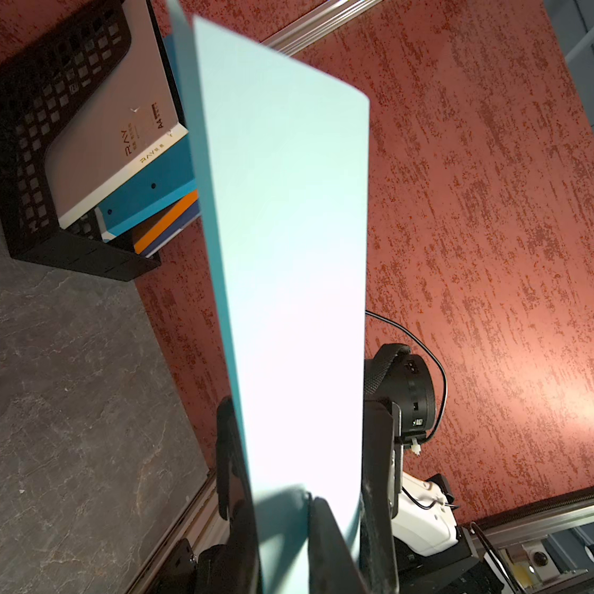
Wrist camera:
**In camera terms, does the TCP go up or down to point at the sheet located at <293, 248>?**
up

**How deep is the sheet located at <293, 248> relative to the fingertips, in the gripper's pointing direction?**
0.2 in

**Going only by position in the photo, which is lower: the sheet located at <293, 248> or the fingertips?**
the fingertips

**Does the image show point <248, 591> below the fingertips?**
yes

